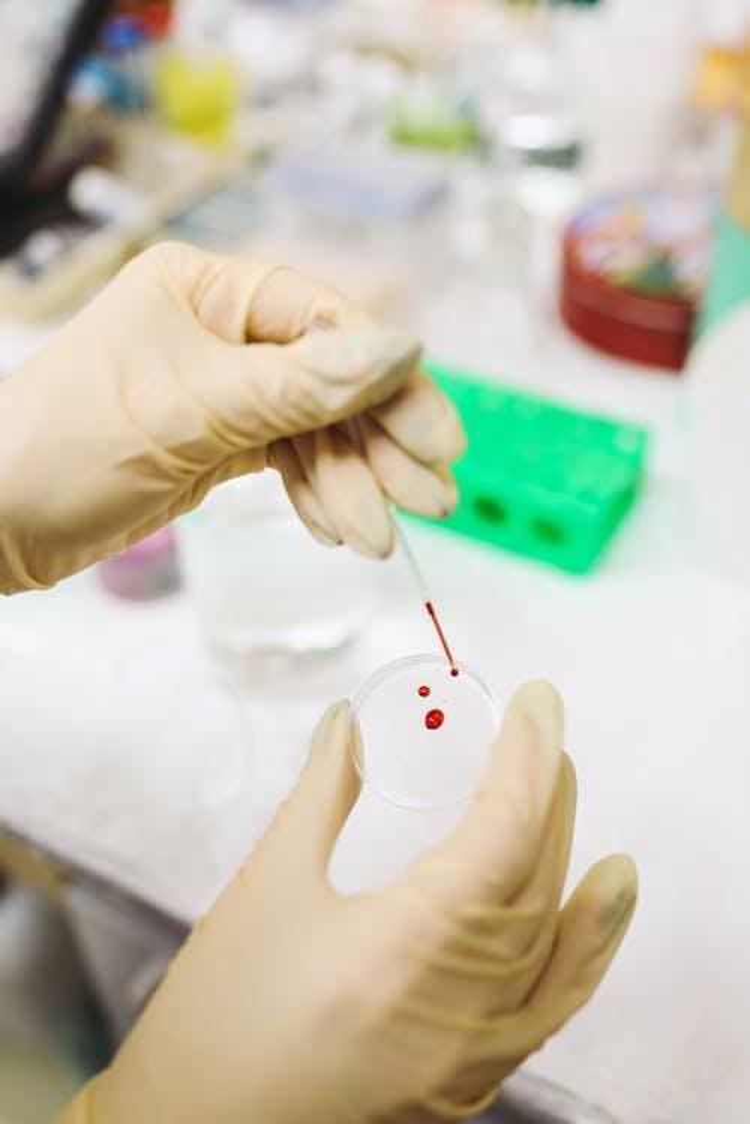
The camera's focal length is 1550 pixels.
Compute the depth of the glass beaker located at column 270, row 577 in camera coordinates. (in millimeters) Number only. 628
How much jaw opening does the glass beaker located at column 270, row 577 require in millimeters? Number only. 83
